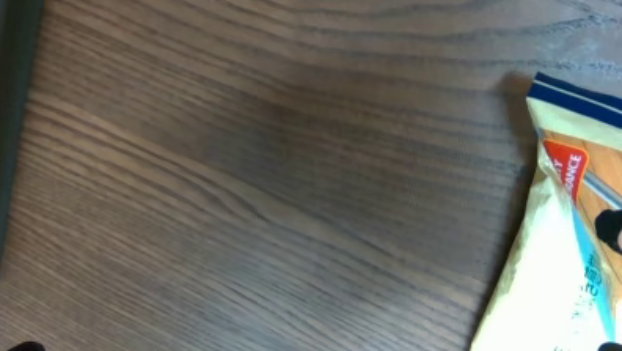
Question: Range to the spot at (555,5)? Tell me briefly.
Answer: Somewhere near 0.20 metres.

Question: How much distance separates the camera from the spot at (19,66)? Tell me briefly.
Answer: 0.25 metres or so.

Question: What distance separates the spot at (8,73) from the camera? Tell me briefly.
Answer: It's 0.24 metres away.

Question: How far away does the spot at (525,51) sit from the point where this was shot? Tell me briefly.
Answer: Looks like 0.21 metres.

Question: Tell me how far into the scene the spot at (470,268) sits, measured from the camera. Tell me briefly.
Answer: I'd estimate 0.23 metres.

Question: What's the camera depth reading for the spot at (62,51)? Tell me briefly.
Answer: Around 0.26 metres.

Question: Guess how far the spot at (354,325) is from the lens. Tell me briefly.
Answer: Estimated at 0.25 metres.

